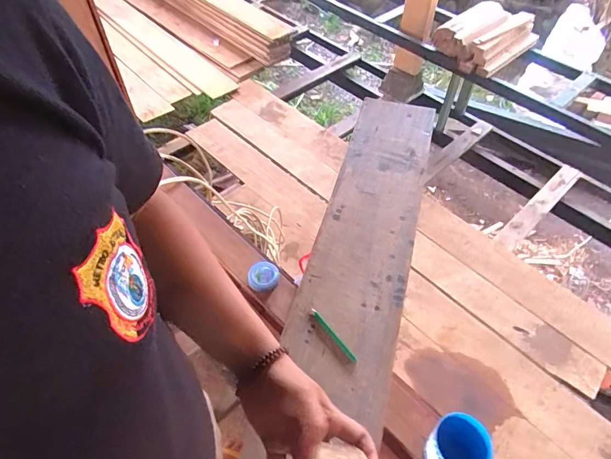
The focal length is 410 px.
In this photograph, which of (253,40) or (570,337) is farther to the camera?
(253,40)

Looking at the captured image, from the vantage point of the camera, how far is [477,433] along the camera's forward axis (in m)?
0.545

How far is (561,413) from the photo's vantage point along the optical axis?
4.376 feet

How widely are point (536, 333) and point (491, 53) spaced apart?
3.777 ft

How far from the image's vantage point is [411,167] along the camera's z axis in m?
0.917

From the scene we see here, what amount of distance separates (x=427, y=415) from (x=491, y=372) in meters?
0.909

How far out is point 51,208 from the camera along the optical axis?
0.247 m

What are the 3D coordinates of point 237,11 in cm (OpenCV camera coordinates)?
(-42.6, -136.0, 258.7)

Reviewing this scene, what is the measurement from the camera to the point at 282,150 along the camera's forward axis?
6.598 ft

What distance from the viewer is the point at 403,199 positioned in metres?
0.866

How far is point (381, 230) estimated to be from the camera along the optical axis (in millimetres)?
815

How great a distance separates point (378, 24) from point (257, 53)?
73.9 centimetres

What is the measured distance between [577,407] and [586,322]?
12.77 inches

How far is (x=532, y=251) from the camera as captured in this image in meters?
2.528

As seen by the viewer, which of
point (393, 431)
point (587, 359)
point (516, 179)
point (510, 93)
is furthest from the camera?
point (516, 179)

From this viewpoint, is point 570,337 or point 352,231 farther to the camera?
point 570,337

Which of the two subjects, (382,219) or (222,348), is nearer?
(222,348)

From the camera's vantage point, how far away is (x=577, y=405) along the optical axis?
1.343m

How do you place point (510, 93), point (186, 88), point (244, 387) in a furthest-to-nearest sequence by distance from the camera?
1. point (186, 88)
2. point (510, 93)
3. point (244, 387)

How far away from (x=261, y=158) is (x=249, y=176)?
0.143 m

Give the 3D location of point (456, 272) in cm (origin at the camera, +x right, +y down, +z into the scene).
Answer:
(58.3, 16.4, 160.0)

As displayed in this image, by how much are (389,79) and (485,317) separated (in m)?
1.375

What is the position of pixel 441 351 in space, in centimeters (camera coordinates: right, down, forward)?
(47.6, 42.6, 145.3)
